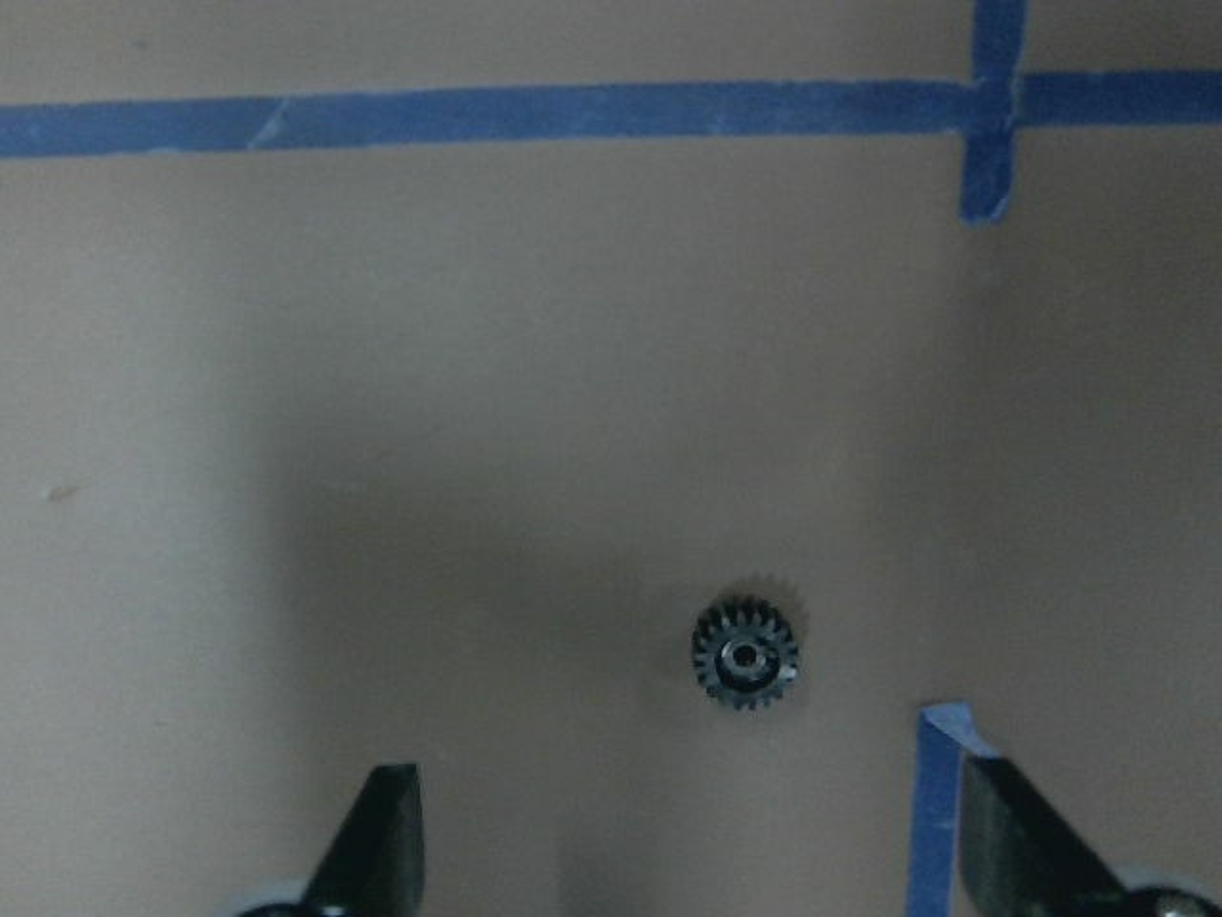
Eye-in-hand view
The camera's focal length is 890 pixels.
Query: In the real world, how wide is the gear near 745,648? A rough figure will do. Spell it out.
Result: two centimetres
